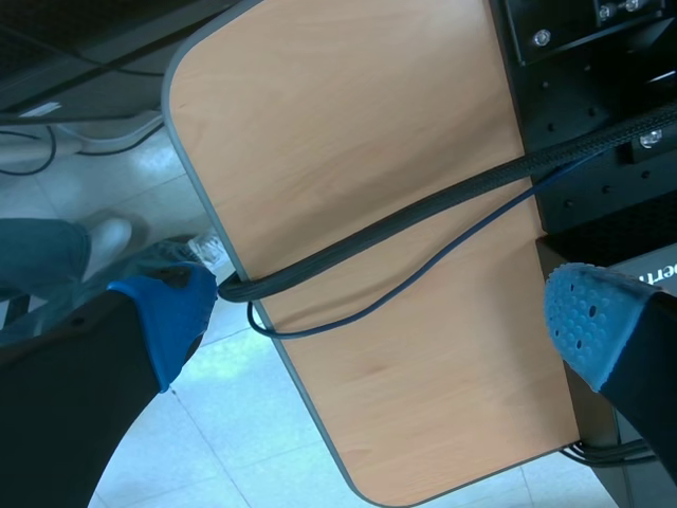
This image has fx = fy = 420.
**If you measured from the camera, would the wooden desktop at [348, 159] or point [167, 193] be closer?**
The wooden desktop at [348, 159].

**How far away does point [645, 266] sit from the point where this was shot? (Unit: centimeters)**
25.4 cm.

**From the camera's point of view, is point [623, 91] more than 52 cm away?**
No.

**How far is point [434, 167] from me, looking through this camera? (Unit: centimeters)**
31.0 cm.

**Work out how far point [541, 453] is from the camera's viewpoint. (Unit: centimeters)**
40.3 cm.

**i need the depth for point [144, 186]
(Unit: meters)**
1.056 m.

